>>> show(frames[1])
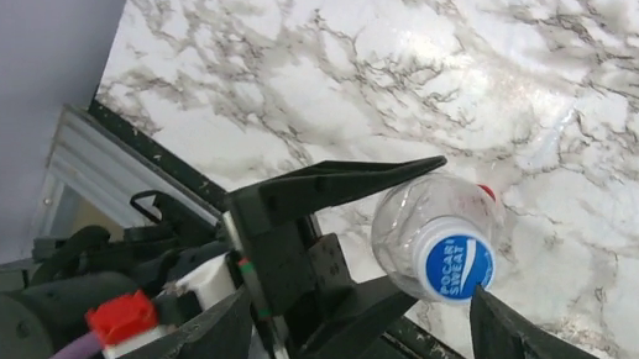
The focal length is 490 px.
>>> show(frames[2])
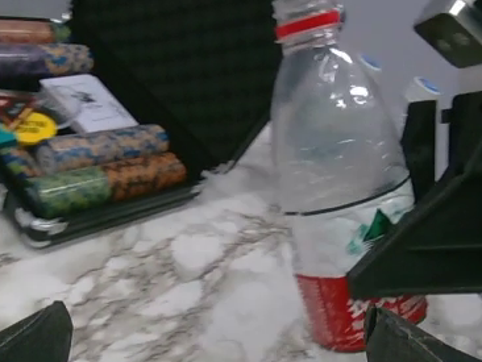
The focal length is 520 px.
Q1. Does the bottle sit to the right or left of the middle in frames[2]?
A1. right

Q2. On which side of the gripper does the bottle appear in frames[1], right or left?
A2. right

